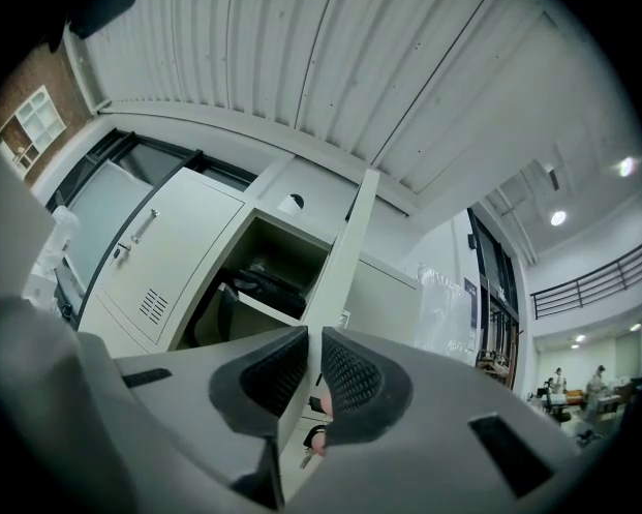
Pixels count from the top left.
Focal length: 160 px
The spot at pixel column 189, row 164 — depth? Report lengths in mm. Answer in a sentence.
Seen from the camera, the spot at pixel column 189, row 164 lies at a depth of 1120 mm.
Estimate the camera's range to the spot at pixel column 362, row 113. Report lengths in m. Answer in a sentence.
The spot at pixel column 362, row 113 appears at a camera distance of 0.848 m.
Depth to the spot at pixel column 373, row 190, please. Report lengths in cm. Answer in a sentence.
The spot at pixel column 373, row 190 has a depth from the camera of 16.5 cm.
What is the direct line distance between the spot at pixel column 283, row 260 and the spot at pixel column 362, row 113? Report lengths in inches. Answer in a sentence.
Between the spot at pixel column 283, row 260 and the spot at pixel column 362, row 113, the distance is 44.9 in.
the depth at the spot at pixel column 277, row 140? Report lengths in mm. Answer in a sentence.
Relative to the camera, the spot at pixel column 277, row 140 sits at a depth of 1046 mm.
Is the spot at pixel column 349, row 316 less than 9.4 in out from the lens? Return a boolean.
False
